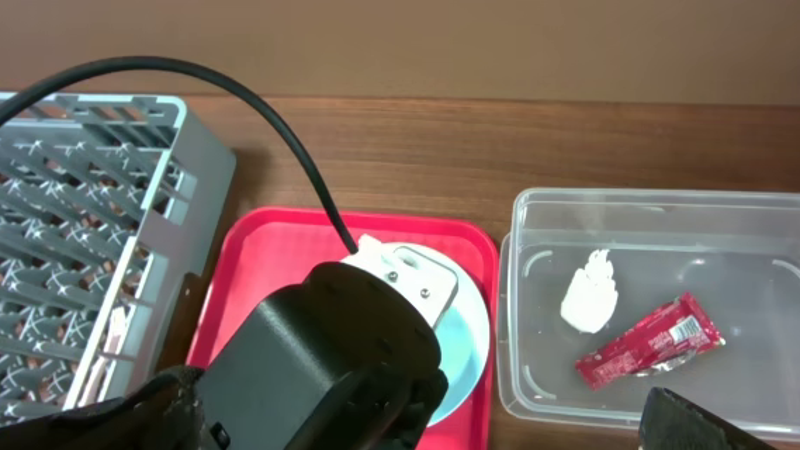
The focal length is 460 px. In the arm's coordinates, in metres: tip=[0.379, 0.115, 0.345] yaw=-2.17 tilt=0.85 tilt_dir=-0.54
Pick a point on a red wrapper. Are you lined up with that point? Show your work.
Red wrapper: pixel (676, 331)
Spot straight below the gripper: (448, 437)
Gap right in the picture ~ 0.211 m
Gap up in the picture ~ 0.091 m
Picture right, in the arm's axes = (cos(yaw), sin(yaw)) = (cos(-2.17), sin(-2.17)) = (-0.564, -0.826)
Picture up, in the arm's axes = (-sin(yaw), cos(yaw)) = (0.826, -0.564)
Move = gap right * picture right + gap up * picture up = 0.211 * (-0.564, -0.826) + 0.091 * (0.826, -0.564) = (-0.044, -0.226) m
New position = tip + move = (0.379, 0.115) + (-0.044, -0.226) = (0.335, -0.111) m
Distance to move = sqrt((-0.044)**2 + (-0.226)**2) = 0.230 m
Lined up (within 0.02 m)? 0.230 >= 0.02, so no
